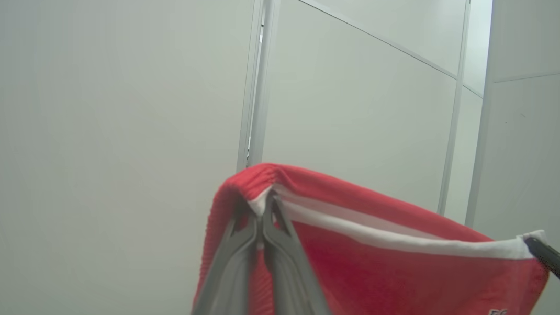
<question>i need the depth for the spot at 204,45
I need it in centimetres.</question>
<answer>63.7 cm</answer>
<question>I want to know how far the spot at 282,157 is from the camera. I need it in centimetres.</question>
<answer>76.3 cm</answer>
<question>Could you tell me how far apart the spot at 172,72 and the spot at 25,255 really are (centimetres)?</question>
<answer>48.2 cm</answer>
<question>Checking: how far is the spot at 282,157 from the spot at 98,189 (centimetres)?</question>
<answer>46.9 cm</answer>
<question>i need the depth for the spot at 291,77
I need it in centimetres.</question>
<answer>77.3 cm</answer>
